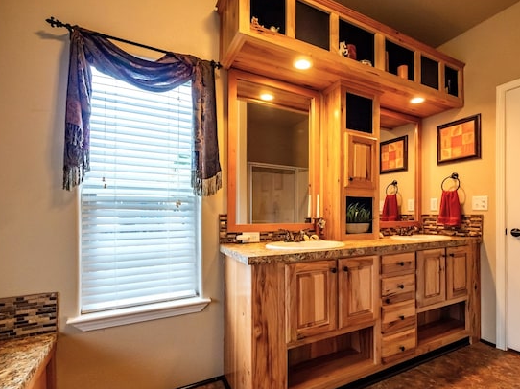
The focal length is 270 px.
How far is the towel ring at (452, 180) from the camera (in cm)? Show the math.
Edge pixels: (440, 183), (460, 183)
Real size ≈ 18.4 cm
Size in pixels = 460 - 440 = 20 px
Distance from the camera = focal length * real size / size in pixels = 270 * 18.4 / 20 = 248.4 cm
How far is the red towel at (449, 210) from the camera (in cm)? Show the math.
Edge pixels: (449, 190), (449, 227)
Real size ≈ 33.5 cm
Size in pixels = 227 - 190 = 37 px
Distance from the camera = focal length * real size / size in pixels = 270 * 33.5 / 37 = 244.5 cm
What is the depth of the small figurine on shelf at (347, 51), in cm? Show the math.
Edge pixels: (339, 42), (355, 59)
Real size ≈ 16.3 cm
Size in pixels = sqrt((355 - 339)^2 + (59 - 42)^2) = 23 px
Distance from the camera = focal length * real size / size in pixels = 270 * 16.3 / 23 = 191.3 cm
